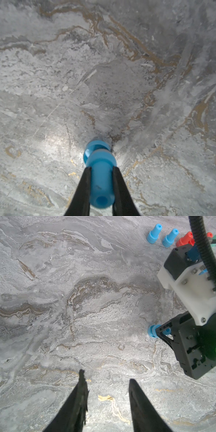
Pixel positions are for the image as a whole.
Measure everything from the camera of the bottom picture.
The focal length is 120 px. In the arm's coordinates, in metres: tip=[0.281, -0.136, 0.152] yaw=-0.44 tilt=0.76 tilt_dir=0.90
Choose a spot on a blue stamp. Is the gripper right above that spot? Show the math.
Blue stamp: pixel (151, 331)
Going straight down, the gripper lands at: (91, 367)
Error right in the image ≈ 0.127 m
Error up in the image ≈ 0.066 m
Image right, in the arm's axes = (cos(yaw), sin(yaw)) = (cos(-0.44), sin(-0.44)) = (0.905, -0.426)
Image up, in the arm's axes = (-sin(yaw), cos(yaw)) = (0.426, 0.905)
Move = error right * image right + error up * image up = 0.127 * (0.905, -0.426) + 0.066 * (0.426, 0.905) = (0.143, 0.006) m
New position = tip + move = (0.281, -0.136) + (0.143, 0.006) = (0.424, -0.130) m
Distance to move = sqrt(0.143^2 + 0.006^2) = 0.143 m
Lined up (within 0.02 m)? 0.143 >= 0.02, so no
